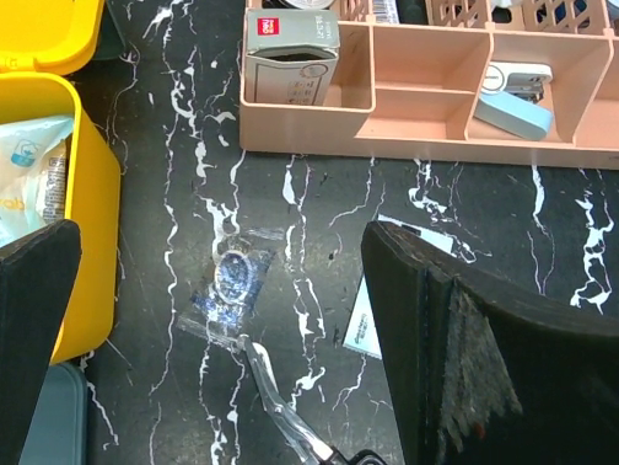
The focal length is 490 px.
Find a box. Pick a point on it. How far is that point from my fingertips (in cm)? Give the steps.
Where the fingertips would meet: at (220, 229), depth ≈ 14.9 cm
Box: at (292, 46), depth ≈ 27.5 cm
Forward = object depth − fingertip depth = 27.5 − 14.9 = 12.6 cm
Right of the fingertips ≈ 3.5 cm
Down from the fingertips ≈ -9.0 cm
Total distance = √(forward² + right² + down²) = √(12.6² + 3.5² + (-9.0)²) = 15.9 cm
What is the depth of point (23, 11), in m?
0.322
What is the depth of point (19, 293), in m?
0.105
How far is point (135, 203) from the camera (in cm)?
37.1
